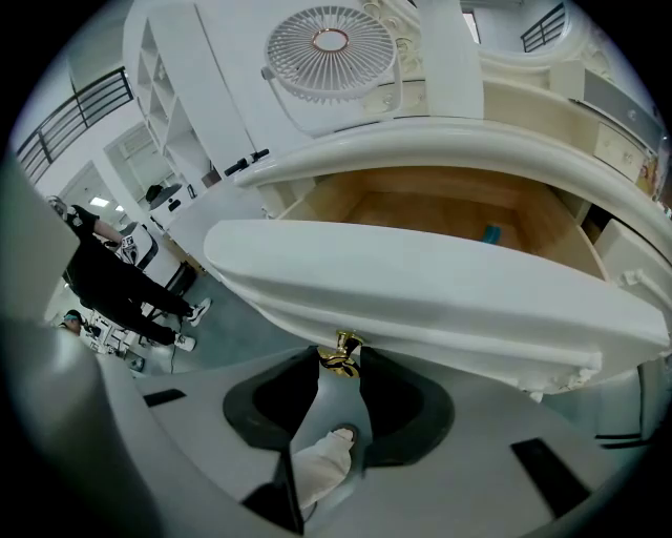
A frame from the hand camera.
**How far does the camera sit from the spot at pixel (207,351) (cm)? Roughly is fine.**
91 cm.

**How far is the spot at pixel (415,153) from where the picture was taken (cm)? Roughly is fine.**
Close to 9 cm.

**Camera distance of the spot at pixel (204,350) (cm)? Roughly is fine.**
The camera is 93 cm from the spot at pixel (204,350).

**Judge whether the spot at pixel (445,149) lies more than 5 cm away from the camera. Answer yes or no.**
yes

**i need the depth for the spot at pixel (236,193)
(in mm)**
Looks like 666 mm.

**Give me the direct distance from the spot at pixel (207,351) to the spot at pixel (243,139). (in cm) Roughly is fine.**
Estimated: 141 cm.

